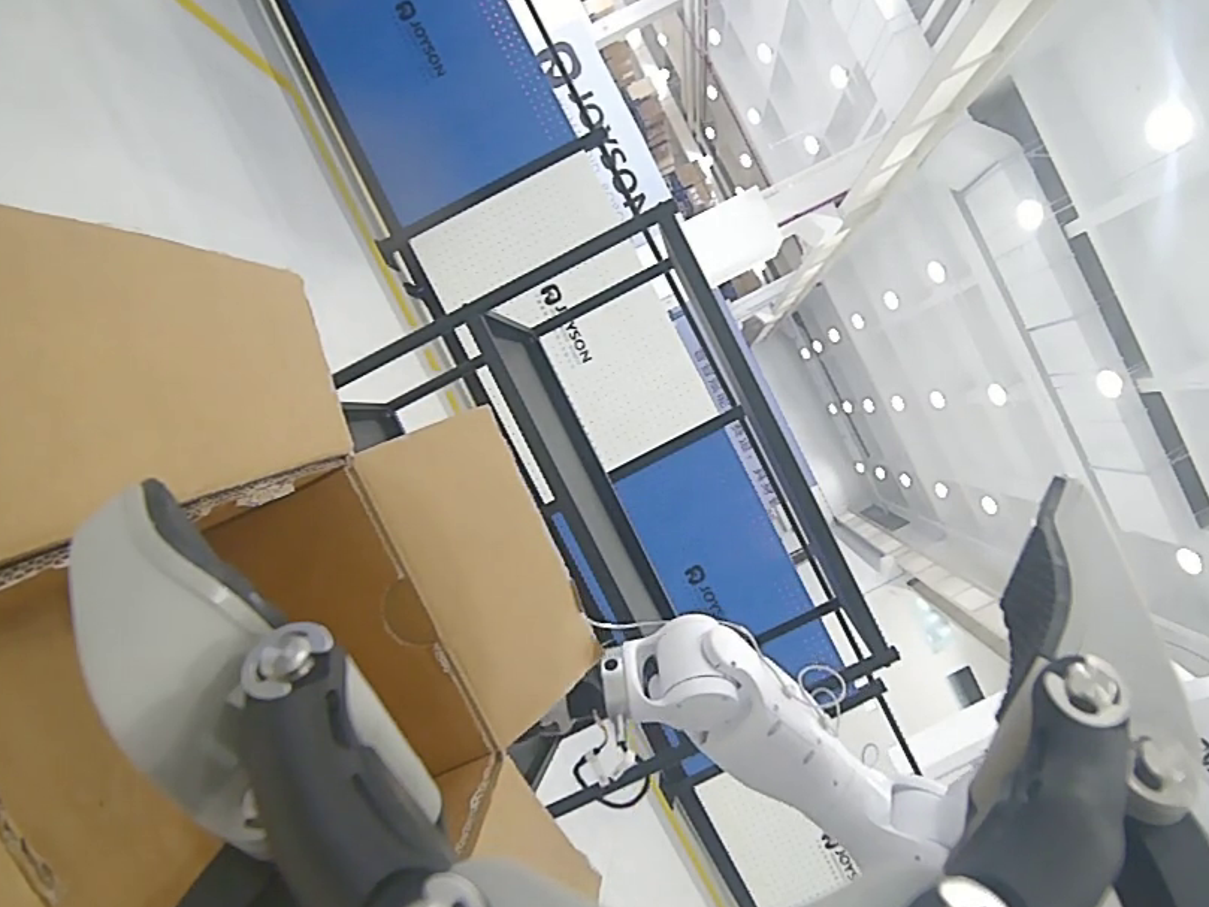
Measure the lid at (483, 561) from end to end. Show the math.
Actual size ≈ 22.6 cm
Opposite edges: (418, 430), (554, 703)
Apparent size = √((554 − 418)² + (703 − 430)²) = 305 px
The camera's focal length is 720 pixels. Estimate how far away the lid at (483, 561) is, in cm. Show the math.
Distance = focal length × actual size ÷ apparent size = 720 × 22.6 ÷ 305 = 53.4 cm
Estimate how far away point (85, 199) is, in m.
1.480
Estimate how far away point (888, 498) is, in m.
7.697
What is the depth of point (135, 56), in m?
1.901
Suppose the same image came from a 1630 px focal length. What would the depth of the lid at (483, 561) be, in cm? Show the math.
Distance = focal length × actual size ÷ apparent size = 1630 × 22.6 ÷ 305 = 120.8 cm
